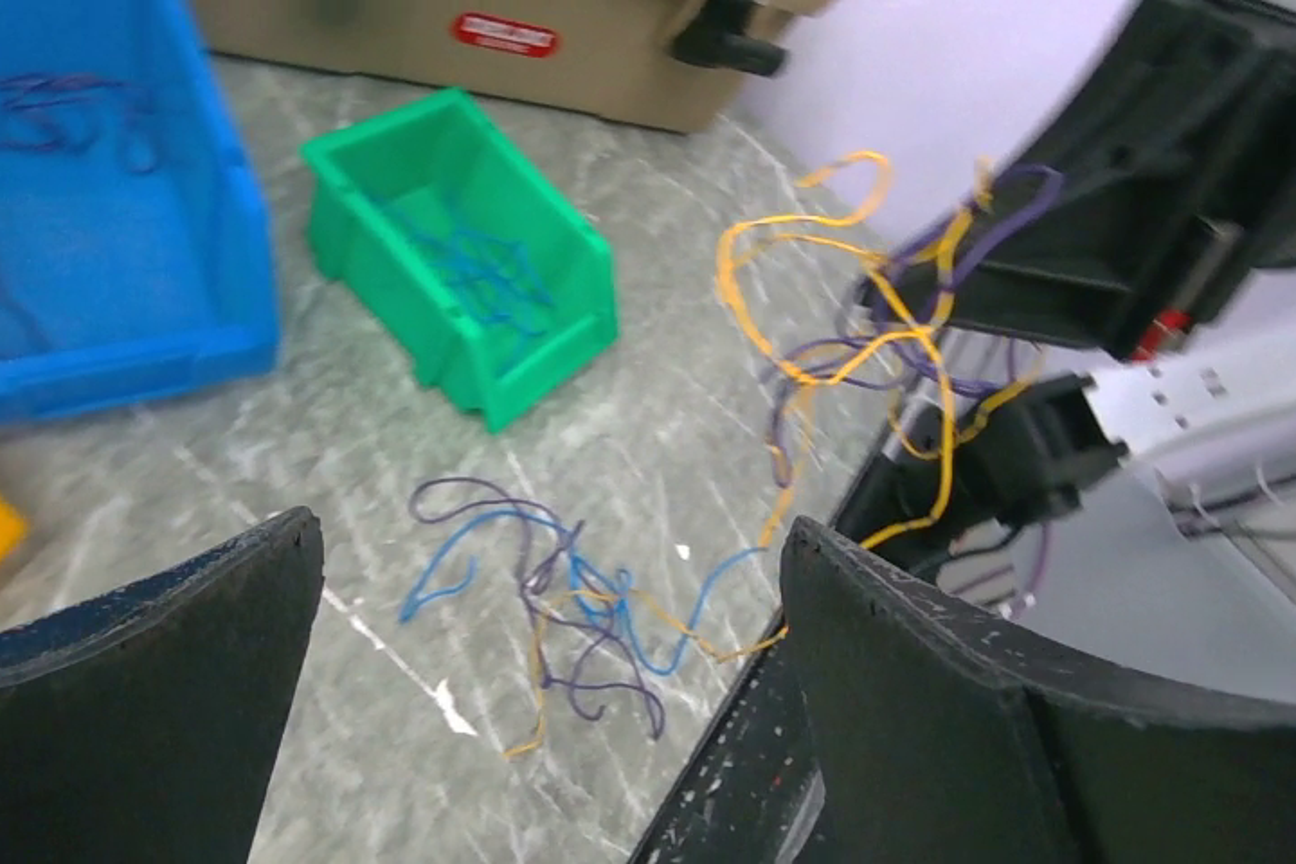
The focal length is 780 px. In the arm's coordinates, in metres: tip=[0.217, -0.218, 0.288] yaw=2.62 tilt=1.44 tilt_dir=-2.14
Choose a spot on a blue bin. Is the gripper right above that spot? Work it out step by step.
Blue bin: at (47, 211)
Where the gripper would land: (338, 746)
Error right in the picture ~ -0.201 m
Error up in the picture ~ 0.252 m
Picture right, in the arm's axes = (cos(yaw), sin(yaw)) = (cos(2.62), sin(2.62)) = (-0.867, 0.498)
Picture up, in the arm's axes = (-sin(yaw), cos(yaw)) = (-0.498, -0.867)
Move = error right * picture right + error up * picture up = -0.201 * (-0.867, 0.498) + 0.252 * (-0.498, -0.867) = (0.049, -0.319) m
Target = tip + move = (0.217, -0.218) + (0.049, -0.319) = (0.266, -0.537) m
Distance to move = sqrt(0.049**2 + (-0.319)**2) = 0.323 m
Lined up (within 0.02 m)? 0.323 >= 0.02, so no
